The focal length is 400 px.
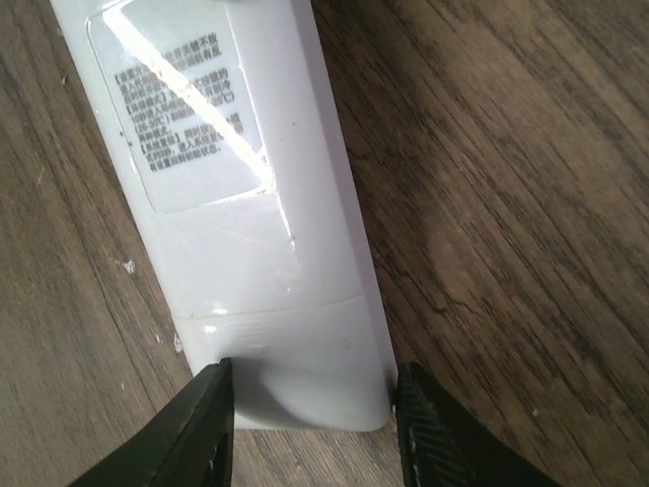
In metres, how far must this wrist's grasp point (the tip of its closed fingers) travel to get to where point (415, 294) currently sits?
0.032

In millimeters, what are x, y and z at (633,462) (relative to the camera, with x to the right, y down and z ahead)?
(68, 48, 86)

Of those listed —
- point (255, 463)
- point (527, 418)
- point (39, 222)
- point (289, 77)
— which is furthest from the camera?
point (39, 222)

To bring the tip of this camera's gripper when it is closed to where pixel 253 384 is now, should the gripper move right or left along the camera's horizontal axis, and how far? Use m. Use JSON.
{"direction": "left", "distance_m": 0.018}

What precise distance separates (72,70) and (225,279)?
0.391ft

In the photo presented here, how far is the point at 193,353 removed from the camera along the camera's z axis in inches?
3.76

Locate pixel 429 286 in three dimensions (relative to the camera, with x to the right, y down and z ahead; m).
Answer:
(0.027, 0.011, 0.101)

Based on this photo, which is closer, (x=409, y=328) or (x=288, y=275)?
(x=288, y=275)

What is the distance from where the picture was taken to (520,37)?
9.2 cm

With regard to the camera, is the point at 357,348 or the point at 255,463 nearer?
the point at 357,348

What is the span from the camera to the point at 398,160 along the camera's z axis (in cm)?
10.3

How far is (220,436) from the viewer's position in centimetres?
8.6

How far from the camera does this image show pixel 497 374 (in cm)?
9.5

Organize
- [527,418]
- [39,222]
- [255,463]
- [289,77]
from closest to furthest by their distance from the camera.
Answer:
[289,77]
[527,418]
[255,463]
[39,222]

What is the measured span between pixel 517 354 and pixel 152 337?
0.112 meters

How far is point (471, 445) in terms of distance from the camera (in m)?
0.062

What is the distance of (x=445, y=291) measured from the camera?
99 mm

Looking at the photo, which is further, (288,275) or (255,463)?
(255,463)

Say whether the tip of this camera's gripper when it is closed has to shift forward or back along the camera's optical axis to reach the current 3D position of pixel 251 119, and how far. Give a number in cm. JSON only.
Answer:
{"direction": "back", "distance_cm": 2.1}

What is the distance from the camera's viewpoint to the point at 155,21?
75 mm

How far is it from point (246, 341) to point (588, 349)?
0.077 meters

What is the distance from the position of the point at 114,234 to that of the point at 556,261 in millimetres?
137

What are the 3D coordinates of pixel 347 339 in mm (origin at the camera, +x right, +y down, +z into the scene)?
(5, 20, 84)

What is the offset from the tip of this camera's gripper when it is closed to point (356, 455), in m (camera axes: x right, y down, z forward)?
(0.008, 0.024, 0.013)

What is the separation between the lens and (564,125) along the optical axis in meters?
0.089

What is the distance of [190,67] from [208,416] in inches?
2.67

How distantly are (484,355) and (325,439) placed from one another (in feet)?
0.165
